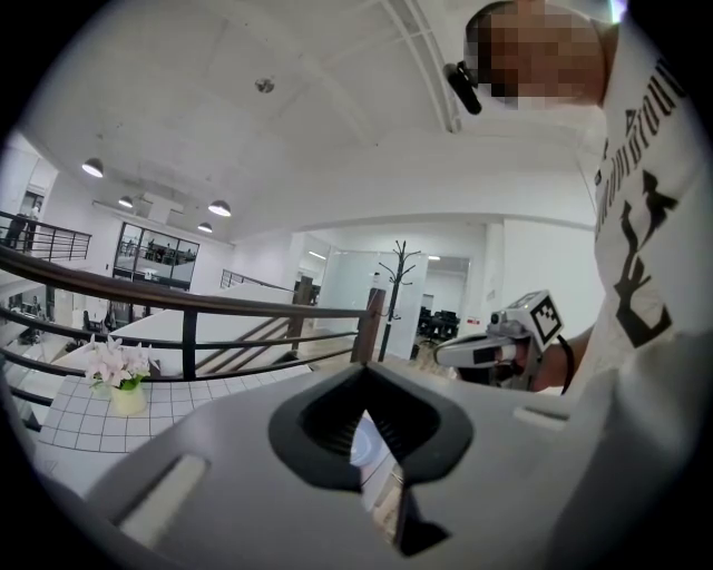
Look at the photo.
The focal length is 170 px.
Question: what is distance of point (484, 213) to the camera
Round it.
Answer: 53 in, roughly.

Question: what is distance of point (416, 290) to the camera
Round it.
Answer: 141 in, roughly.

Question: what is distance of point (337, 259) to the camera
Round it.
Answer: 189 in, roughly.

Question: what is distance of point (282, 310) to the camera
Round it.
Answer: 36 in, roughly.

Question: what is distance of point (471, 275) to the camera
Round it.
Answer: 117 in, roughly.

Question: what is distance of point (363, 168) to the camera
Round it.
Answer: 90 in, roughly.

